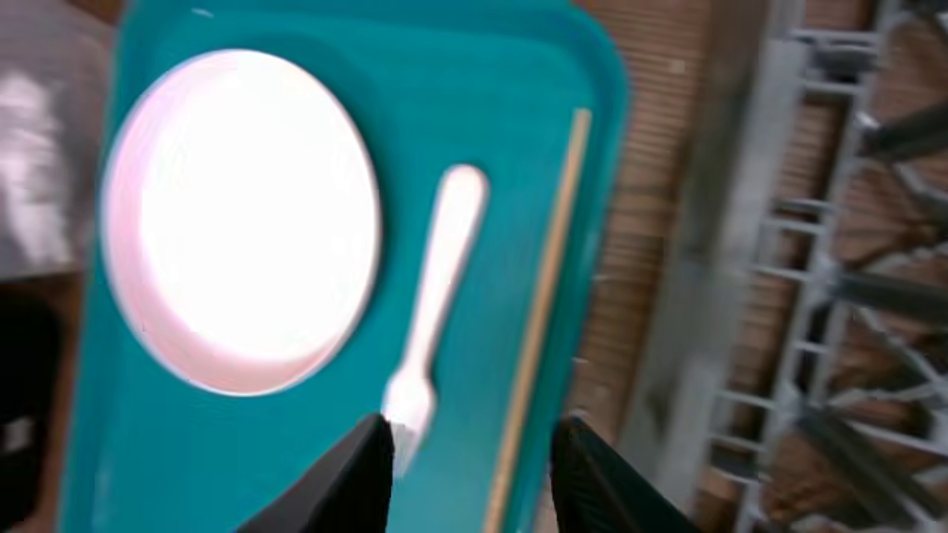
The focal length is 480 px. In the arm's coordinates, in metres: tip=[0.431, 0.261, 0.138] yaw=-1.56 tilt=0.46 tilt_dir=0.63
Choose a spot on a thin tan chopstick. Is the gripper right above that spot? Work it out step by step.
Thin tan chopstick: at (531, 350)
Going straight down, the gripper lands at: (551, 323)
Offset right in the image ≈ -0.010 m
Offset up in the image ≈ -0.014 m
Image right, in the arm's axes = (cos(yaw), sin(yaw)) = (cos(-1.56), sin(-1.56)) = (0.011, -1.000)
Image up, in the arm's axes = (-sin(yaw), cos(yaw)) = (1.000, 0.011)
Move = offset right × image right + offset up × image up = -0.010 × (0.011, -1.000) + (-0.014) × (1.000, 0.011) = (-0.014, 0.010) m
Goal = tip + move = (0.431, 0.261) + (-0.014, 0.010) = (0.417, 0.271) m
Length of the move = √((-0.014)² + 0.010²) = 0.017 m
Lined up (within 0.02 m)? 0.017 < 0.02, so yes
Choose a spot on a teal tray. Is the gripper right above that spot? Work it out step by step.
Teal tray: at (462, 83)
Going straight down, the gripper lands at: (551, 323)
Offset right in the image ≈ -0.047 m
Offset up in the image ≈ 0.117 m
Image right, in the arm's axes = (cos(yaw), sin(yaw)) = (cos(-1.56), sin(-1.56)) = (0.011, -1.000)
Image up, in the arm's axes = (-sin(yaw), cos(yaw)) = (1.000, 0.011)
Move = offset right × image right + offset up × image up = -0.047 × (0.011, -1.000) + 0.117 × (1.000, 0.011) = (0.116, 0.048) m
Goal = tip + move = (0.431, 0.261) + (0.116, 0.048) = (0.547, 0.309) m
Length of the move = √(0.116² + 0.048²) = 0.126 m
Lined up (within 0.02 m)? 0.126 ≥ 0.02, so no
